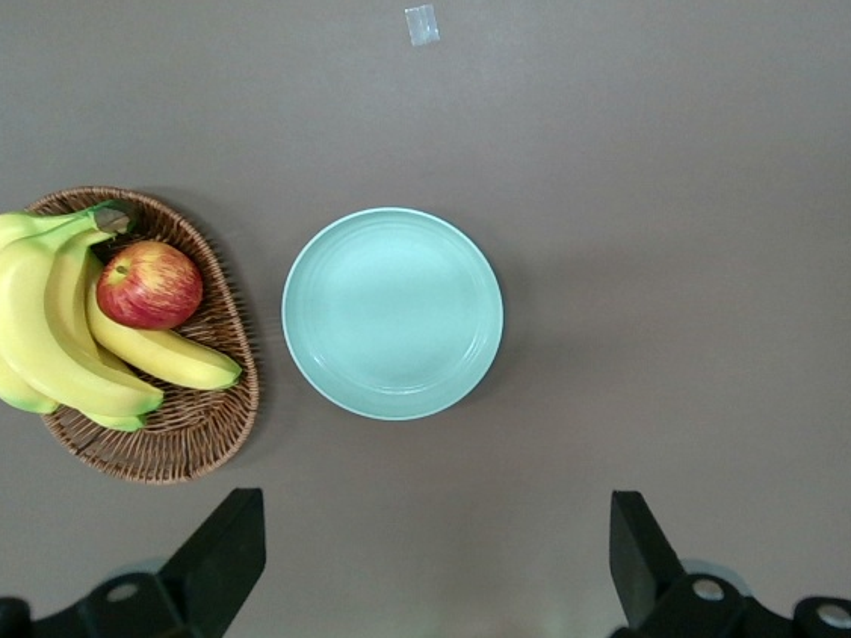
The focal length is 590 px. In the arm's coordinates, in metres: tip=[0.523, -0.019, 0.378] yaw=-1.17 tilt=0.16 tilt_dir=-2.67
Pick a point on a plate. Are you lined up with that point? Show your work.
Plate: pixel (390, 312)
Where the gripper would land: (458, 248)
Gap right in the picture ≈ -0.065 m
Gap up in the picture ≈ -0.061 m
Picture right, in the arm's axes = (cos(yaw), sin(yaw)) = (cos(-1.17), sin(-1.17)) = (0.390, -0.921)
Picture up, in the arm's axes = (-sin(yaw), cos(yaw)) = (0.921, 0.390)
Move = gap right × picture right + gap up × picture up = -0.065 × (0.390, -0.921) + (-0.061) × (0.921, 0.390) = (-0.082, 0.036) m
Goal = tip + move = (0.523, -0.019) + (-0.082, 0.036) = (0.441, 0.017) m
Distance to move = √((-0.082)² + 0.036²) = 0.090 m
Lined up (within 0.02 m)? 0.090 ≥ 0.02, so no
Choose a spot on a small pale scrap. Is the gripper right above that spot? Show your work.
Small pale scrap: pixel (425, 24)
Where the gripper would land: (458, 248)
Gap right in the picture ≈ -0.024 m
Gap up in the picture ≈ 0.190 m
Picture right, in the arm's axes = (cos(yaw), sin(yaw)) = (cos(-1.17), sin(-1.17)) = (0.390, -0.921)
Picture up, in the arm's axes = (-sin(yaw), cos(yaw)) = (0.921, 0.390)
Move = gap right × picture right + gap up × picture up = -0.024 × (0.390, -0.921) + 0.190 × (0.921, 0.390) = (0.166, 0.096) m
Goal = tip + move = (0.523, -0.019) + (0.166, 0.096) = (0.689, 0.077) m
Distance to move = √(0.166² + 0.096²) = 0.192 m
Lined up (within 0.02 m)? 0.192 ≥ 0.02, so no
